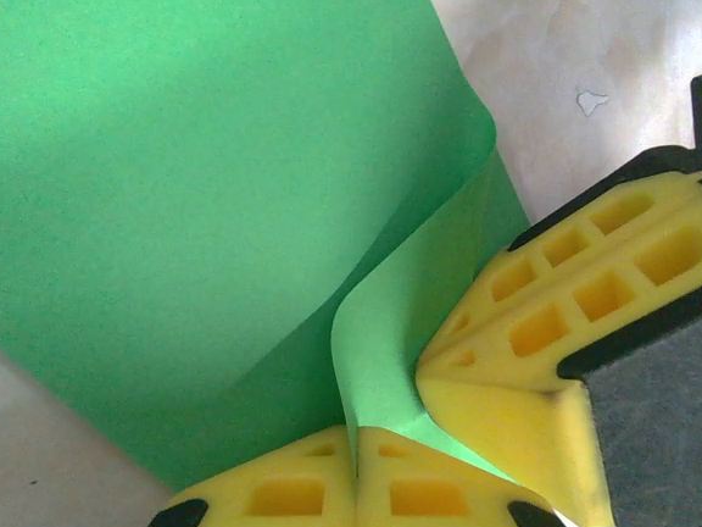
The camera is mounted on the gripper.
Input: Need to know the nearer one: the surface at 501,206 or the surface at 256,360.
Output: The surface at 256,360, I think.
Input: Taking depth into account, what's the distance between the surface at 501,206 and the surface at 161,371 (millimeters)?
Output: Straight line: 84 millimeters.
Input: Say the depth of the surface at 161,371. Give it in millimeters.
Output: It's about 73 millimeters away.
